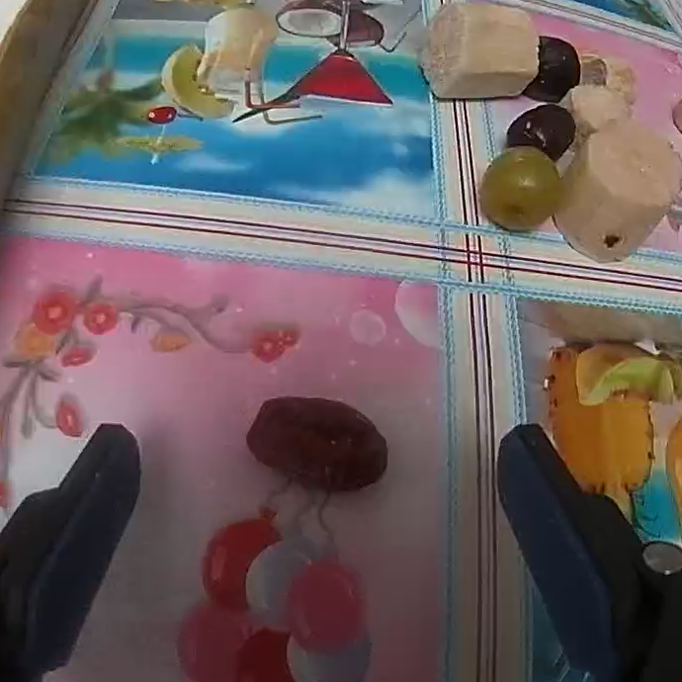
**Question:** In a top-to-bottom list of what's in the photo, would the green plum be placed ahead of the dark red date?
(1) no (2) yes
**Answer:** 2

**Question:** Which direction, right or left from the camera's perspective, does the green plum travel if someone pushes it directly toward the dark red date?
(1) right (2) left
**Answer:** 2

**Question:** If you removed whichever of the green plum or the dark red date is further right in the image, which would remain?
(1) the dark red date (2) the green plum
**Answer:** 1

